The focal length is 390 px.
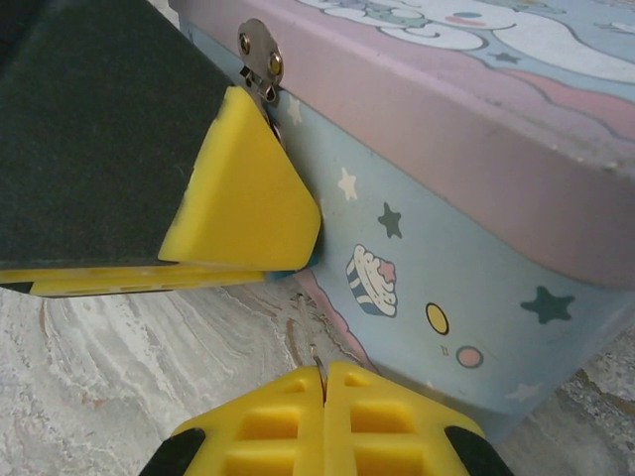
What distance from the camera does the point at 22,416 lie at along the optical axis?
0.563ft

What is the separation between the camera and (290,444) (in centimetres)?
6.0

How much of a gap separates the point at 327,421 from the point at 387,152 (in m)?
0.048

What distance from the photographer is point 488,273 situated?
6.4 centimetres

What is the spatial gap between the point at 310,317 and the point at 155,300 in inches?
3.21

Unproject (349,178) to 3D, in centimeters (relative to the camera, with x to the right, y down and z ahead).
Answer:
(0.6, -1.2, 8.0)

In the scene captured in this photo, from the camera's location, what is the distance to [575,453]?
0.126m

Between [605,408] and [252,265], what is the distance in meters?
0.134

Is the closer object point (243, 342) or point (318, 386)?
point (318, 386)

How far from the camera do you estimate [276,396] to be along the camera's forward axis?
0.075 meters

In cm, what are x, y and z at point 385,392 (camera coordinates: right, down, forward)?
(1.3, 3.0, 7.6)

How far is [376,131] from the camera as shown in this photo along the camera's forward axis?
0.220 feet

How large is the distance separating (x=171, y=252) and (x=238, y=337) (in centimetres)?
11.7

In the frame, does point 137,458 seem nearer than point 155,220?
No

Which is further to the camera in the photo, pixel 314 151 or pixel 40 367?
pixel 40 367

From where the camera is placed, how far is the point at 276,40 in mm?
76

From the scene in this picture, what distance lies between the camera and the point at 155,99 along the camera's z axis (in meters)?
0.056
